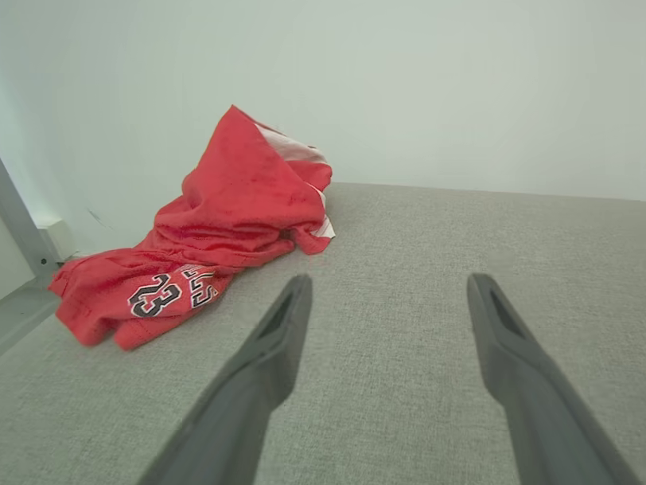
Estimate the distance from the camera to point (587,248).

297 mm

Say the depth of point (292,23).

607 mm

What is the depth value of point (215,149)?

332 mm

Please report how much more distance separates the camera from point (437,173) than from point (620,325).

408 mm

Guess how far point (124,283) is from the lens.

300 mm

Depth of point (64,385) from the viewer?

259 mm

